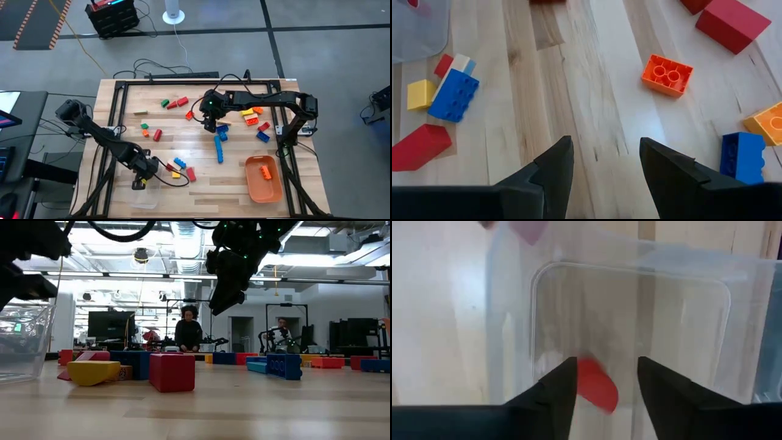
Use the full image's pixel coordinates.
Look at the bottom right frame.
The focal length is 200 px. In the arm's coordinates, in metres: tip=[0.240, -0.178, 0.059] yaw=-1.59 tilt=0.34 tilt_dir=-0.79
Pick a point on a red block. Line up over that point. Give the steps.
Red block: pixel (596, 391)
Where the gripper would land: (585, 348)
Offset right in the picture ≈ 0.004 m
Offset up in the picture ≈ -0.027 m
Picture right, in the arm's axes = (cos(yaw), sin(yaw)) = (cos(-1.59), sin(-1.59)) = (-0.019, -1.000)
Picture up, in the arm's axes = (-sin(yaw), cos(yaw)) = (1.000, -0.019)
Move = offset right × picture right + offset up × picture up = 0.004 × (-0.019, -1.000) + (-0.027) × (1.000, -0.019) = (-0.027, -0.003) m
New position = tip + move = (0.240, -0.178) + (-0.027, -0.003) = (0.213, -0.181) m
Distance to move = √((-0.027)² + (-0.003)²) = 0.027 m
Lined up to begin with (within 0.02 m)? 0.027 ≥ 0.02, so no
